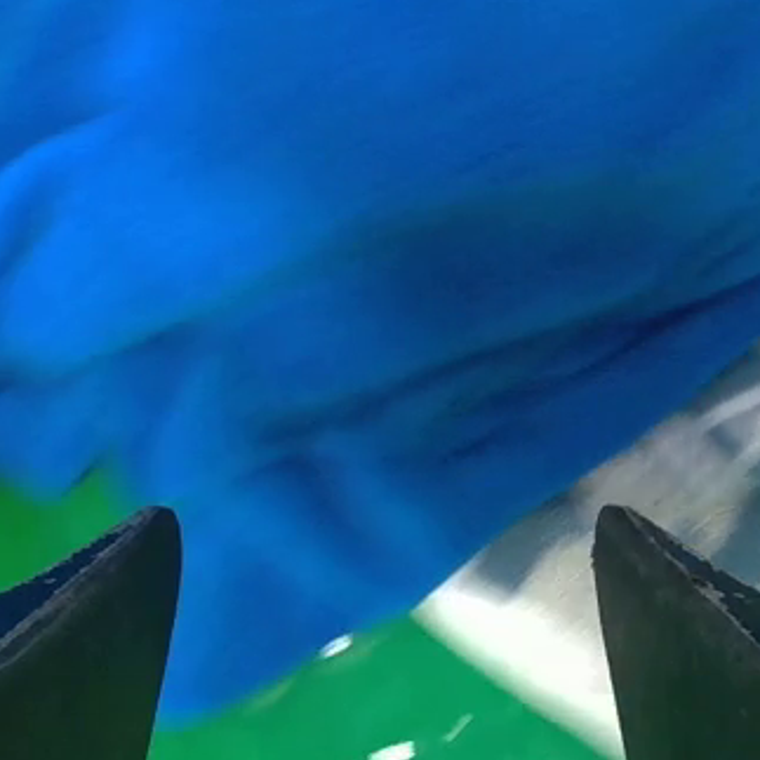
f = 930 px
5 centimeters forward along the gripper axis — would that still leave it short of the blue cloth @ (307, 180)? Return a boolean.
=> False
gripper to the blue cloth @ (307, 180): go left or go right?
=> Left.
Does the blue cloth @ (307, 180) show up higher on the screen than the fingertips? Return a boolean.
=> True.
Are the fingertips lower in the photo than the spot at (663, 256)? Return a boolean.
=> True.
